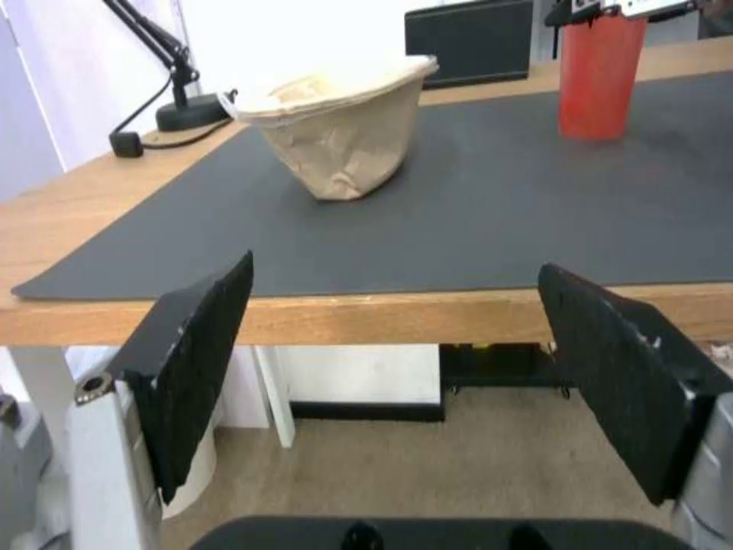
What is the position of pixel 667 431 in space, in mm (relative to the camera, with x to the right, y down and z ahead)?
(61, 23, 75)

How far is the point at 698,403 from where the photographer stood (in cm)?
6.9

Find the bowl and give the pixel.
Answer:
(344, 129)

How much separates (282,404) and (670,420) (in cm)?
114.1

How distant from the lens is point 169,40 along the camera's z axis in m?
0.641

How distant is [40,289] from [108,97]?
0.804 metres

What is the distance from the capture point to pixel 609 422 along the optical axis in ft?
0.303

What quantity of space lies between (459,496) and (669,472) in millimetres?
979

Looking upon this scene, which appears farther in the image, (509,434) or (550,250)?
(509,434)

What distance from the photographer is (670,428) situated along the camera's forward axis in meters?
0.074

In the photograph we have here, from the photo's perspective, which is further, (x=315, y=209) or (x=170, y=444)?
(x=315, y=209)

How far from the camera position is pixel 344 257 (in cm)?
23.5

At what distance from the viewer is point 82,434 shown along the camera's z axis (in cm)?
6.6

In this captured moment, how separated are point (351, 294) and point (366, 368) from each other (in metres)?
0.945

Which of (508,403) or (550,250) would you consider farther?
(508,403)

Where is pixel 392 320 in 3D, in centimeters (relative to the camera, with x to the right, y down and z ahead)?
(1.4, 1.7, 20.3)

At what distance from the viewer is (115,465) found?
63mm

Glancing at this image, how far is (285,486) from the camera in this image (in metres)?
1.043
